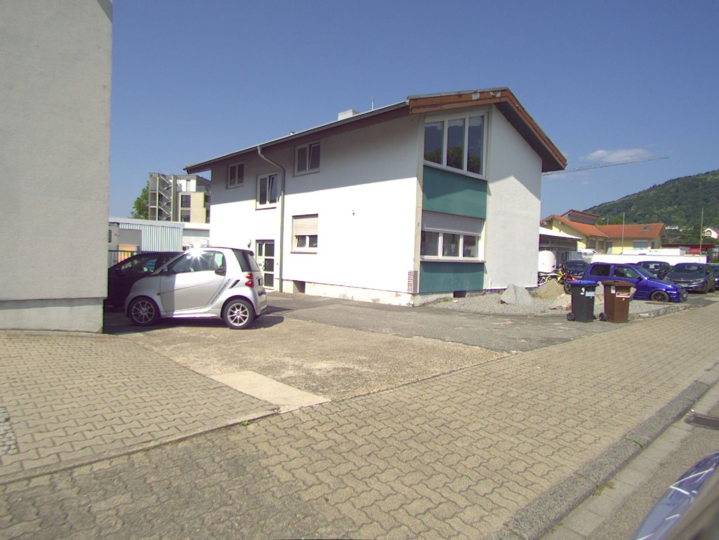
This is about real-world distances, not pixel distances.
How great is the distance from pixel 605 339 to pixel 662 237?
77847 millimetres

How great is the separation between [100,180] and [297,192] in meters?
10.1

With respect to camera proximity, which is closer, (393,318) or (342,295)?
(393,318)

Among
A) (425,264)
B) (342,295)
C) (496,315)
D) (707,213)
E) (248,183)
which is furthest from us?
(707,213)

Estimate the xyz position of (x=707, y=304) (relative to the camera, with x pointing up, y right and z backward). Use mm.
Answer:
(-1143, 11965, -16400)

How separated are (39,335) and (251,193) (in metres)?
13.7

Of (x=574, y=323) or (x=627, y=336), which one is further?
(x=574, y=323)

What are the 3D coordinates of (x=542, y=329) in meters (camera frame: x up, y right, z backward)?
(-1.09, 3.47, -8.81)

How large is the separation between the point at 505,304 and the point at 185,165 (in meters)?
16.0

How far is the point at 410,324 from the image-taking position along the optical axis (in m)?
9.20

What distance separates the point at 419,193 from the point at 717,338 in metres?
7.27

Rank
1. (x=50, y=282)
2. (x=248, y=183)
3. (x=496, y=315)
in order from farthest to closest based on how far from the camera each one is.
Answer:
1. (x=248, y=183)
2. (x=496, y=315)
3. (x=50, y=282)

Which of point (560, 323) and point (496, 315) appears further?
point (496, 315)

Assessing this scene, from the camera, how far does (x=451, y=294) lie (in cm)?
1432

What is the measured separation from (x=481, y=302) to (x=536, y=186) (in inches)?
282

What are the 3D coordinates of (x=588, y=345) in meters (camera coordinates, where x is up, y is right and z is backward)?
(-1.17, 3.67, -7.49)

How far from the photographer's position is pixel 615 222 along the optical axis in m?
76.4

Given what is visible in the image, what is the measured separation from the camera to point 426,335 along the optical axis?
7.99 meters

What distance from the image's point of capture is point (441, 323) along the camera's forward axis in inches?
373

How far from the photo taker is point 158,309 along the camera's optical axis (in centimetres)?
840

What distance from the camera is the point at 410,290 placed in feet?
42.7

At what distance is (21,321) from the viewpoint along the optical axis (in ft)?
20.8

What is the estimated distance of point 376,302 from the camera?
13.6 meters
